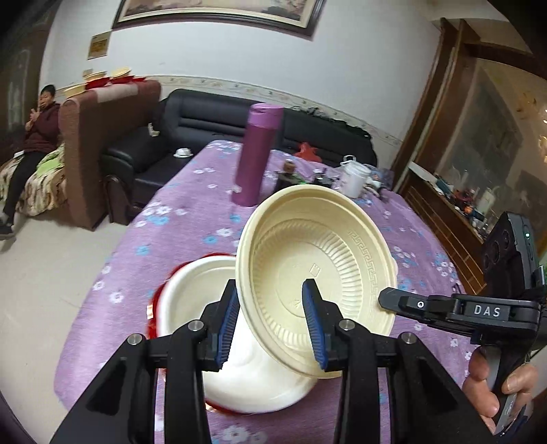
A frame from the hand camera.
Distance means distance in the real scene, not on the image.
Please estimate how far pixel x=435, y=180 lies from pixel x=272, y=82.
About 150.8 cm
Please estimate how far pixel x=163, y=219 lies from pixel x=368, y=337.
About 36.5 cm
Please estimate how far pixel x=104, y=156 lies from pixel x=275, y=236.
About 138.4 cm
What's the range from the camera to pixel x=275, y=236?
About 16.8 cm
How far does the camera sit from pixel x=435, y=180?
About 118.0 cm
Pixel x=368, y=337 closer than 20 cm to the lens? Reply YES or NO.
YES
Compared to pixel x=163, y=219, how much farther from the lens is pixel x=104, y=156?
About 59.4 cm
Need to know the nearer one: pixel x=272, y=82 or pixel x=297, y=304.
Pixel x=297, y=304
